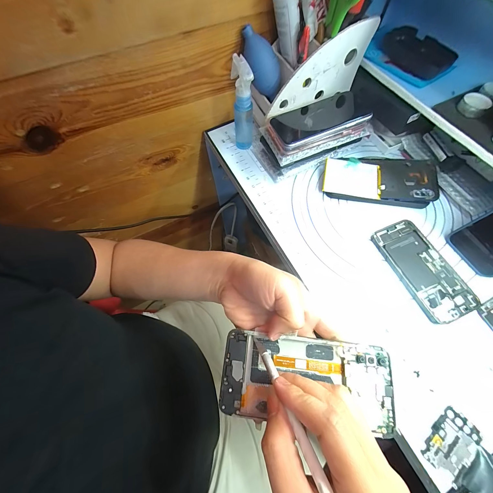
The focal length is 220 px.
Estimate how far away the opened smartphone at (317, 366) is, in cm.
20.6
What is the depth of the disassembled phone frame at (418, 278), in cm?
31.4
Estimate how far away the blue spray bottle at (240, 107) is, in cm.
36.4
